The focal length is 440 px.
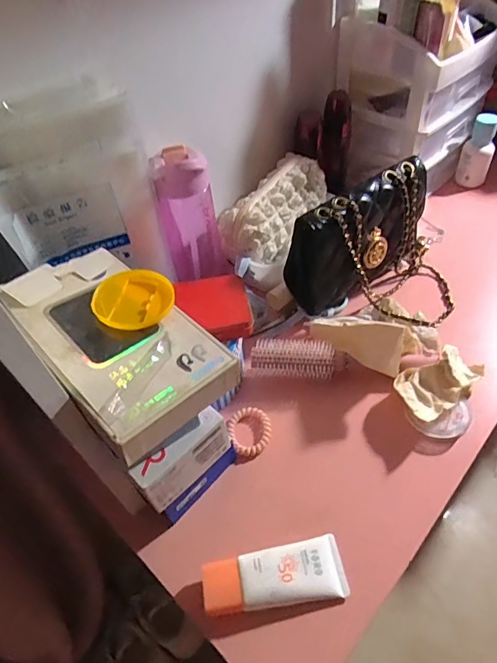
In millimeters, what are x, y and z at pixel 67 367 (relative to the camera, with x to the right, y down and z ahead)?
(-131, 26, 322)

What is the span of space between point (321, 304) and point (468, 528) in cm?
76.9

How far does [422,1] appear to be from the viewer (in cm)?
54.3

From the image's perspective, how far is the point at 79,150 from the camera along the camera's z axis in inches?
16.80

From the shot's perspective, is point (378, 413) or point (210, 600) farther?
point (378, 413)

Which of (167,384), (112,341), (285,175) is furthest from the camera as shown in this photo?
(285,175)

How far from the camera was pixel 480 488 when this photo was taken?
3.576 feet

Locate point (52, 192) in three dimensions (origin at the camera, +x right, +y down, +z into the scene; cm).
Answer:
(-19.0, -13.5, 42.9)

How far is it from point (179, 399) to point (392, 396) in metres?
0.283

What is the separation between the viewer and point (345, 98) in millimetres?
650

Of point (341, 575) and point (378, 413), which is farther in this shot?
point (378, 413)

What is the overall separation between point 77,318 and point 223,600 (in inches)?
10.67

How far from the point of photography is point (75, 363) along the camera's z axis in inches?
12.82

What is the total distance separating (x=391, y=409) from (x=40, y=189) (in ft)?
1.410

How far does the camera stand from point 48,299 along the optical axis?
36.7 centimetres

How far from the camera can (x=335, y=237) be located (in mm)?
514

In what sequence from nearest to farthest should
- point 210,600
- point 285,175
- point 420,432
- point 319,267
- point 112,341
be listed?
1. point 112,341
2. point 210,600
3. point 420,432
4. point 319,267
5. point 285,175

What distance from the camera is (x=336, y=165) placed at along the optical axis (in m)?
0.743

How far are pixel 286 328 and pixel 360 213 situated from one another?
0.584 ft

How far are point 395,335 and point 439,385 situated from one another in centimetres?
7.7

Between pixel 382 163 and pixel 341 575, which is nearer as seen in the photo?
pixel 341 575

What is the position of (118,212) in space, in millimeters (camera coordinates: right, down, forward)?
(-139, -128, 473)

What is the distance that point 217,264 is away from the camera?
602 millimetres
